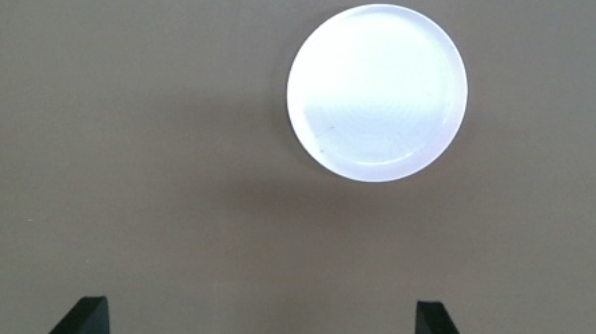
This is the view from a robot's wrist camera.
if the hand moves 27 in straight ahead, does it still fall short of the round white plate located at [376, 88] No
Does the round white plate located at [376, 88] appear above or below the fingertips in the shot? Above
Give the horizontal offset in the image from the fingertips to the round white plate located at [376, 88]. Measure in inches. 3.6 in to the right
